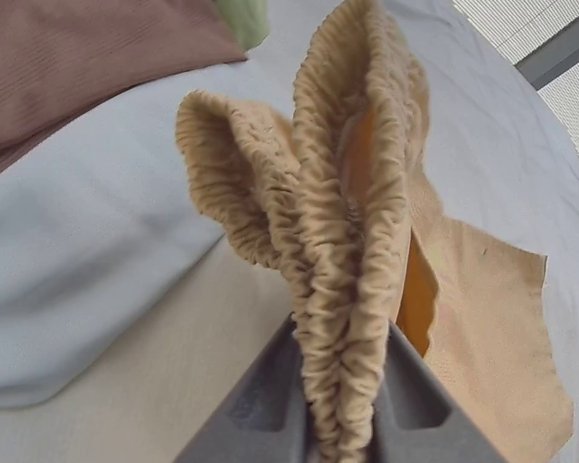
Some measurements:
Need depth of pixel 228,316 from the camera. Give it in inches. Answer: Roughly 7.2 in.
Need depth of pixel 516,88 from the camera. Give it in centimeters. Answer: 77.2 cm, roughly.
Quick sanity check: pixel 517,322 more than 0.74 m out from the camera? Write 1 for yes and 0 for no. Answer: 0
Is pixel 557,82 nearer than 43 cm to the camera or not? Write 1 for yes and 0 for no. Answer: 0
